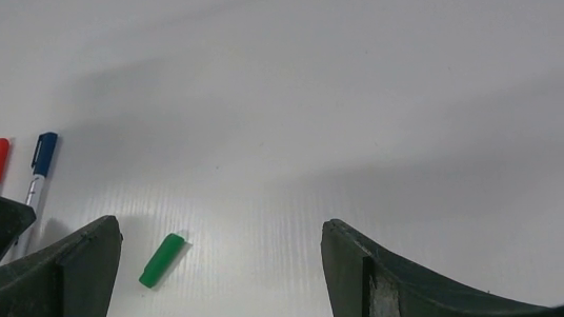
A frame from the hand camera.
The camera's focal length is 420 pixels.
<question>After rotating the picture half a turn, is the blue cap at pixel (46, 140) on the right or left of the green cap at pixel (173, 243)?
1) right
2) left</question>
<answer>1</answer>
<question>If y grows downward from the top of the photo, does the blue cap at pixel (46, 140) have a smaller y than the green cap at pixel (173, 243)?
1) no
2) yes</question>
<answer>2</answer>
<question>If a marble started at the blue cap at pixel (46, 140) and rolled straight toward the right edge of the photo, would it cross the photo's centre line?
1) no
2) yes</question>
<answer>2</answer>
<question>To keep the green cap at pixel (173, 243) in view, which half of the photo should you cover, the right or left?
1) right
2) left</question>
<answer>1</answer>
